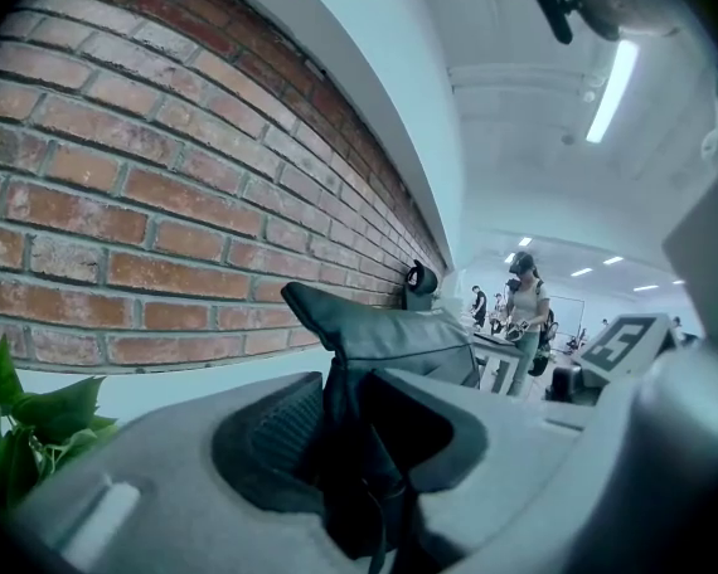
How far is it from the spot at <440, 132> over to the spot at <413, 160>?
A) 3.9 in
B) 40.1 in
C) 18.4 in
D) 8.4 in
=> C)
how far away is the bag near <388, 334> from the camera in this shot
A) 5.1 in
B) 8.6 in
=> A)
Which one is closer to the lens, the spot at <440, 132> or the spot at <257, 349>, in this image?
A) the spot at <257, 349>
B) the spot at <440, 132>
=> A)
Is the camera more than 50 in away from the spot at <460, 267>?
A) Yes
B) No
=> A)
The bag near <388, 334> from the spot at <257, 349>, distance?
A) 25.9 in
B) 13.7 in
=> B)
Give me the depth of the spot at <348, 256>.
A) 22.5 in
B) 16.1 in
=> A)
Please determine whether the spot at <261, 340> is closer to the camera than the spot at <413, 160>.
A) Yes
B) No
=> A)
